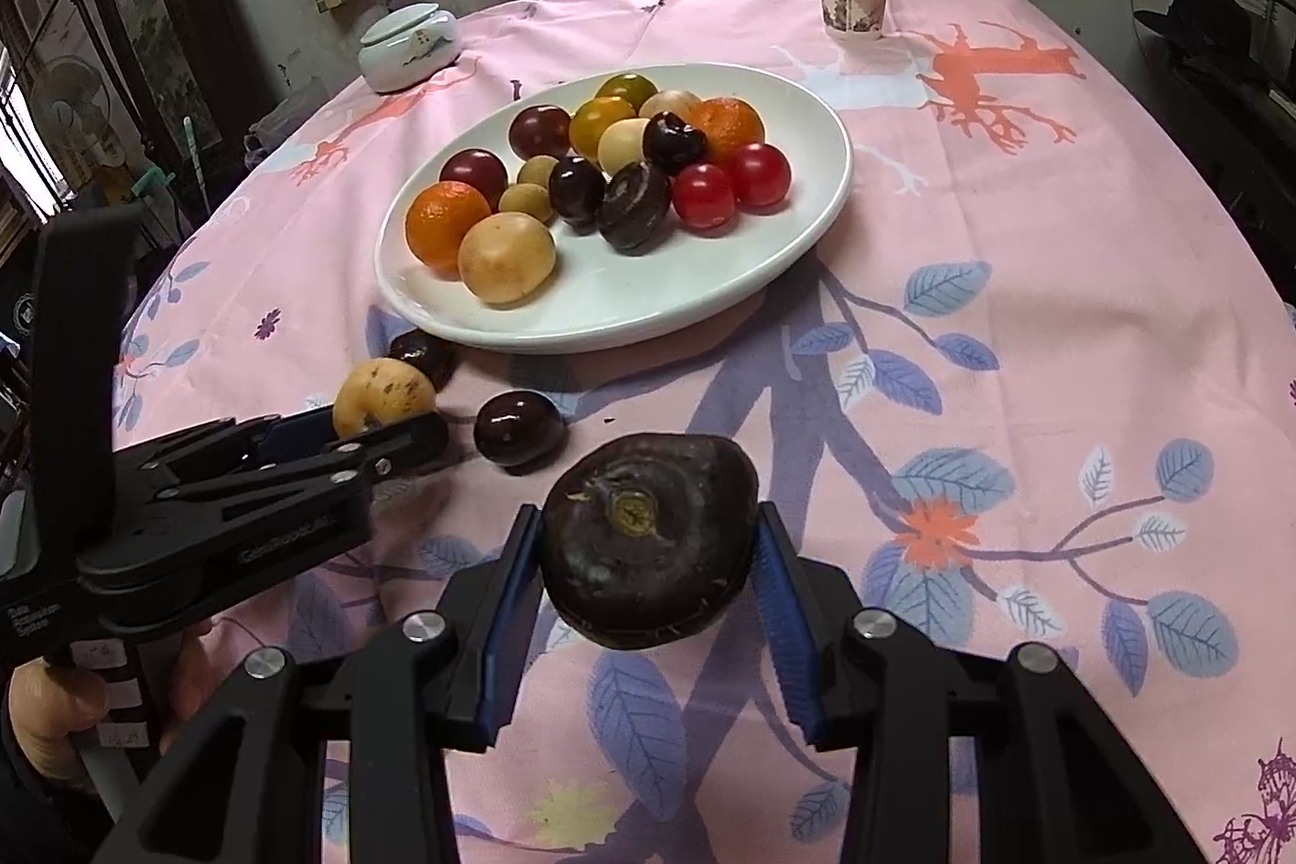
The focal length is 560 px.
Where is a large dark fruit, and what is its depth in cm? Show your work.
Location: (651, 520)
Opposite edges: (541, 538), (752, 546)
Apparent size = √((752 - 541)² + (546 - 538)²) = 211 px
Real size ≈ 4.1 cm
Distance from the camera = focal length · real size / apparent size = 560 · 4.1 / 211 = 10.9 cm
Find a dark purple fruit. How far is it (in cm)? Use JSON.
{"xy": [671, 144], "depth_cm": 25.4}
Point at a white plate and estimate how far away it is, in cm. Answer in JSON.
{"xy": [605, 297], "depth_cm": 24.9}
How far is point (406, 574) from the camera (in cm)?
18.6
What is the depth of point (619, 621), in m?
0.095
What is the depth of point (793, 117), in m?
0.287
